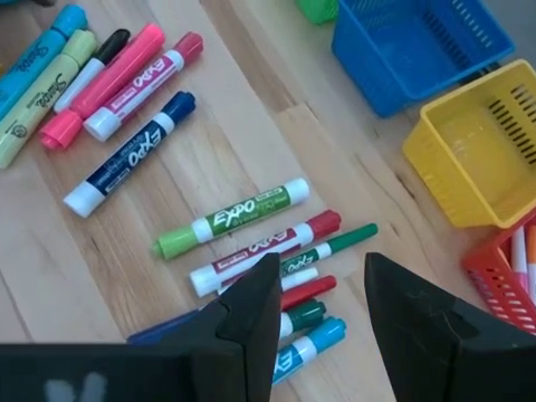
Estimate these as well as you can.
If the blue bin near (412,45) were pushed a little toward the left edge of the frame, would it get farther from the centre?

No.

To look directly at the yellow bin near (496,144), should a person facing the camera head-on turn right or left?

Left.

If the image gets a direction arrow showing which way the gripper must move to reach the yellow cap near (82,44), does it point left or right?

Left.

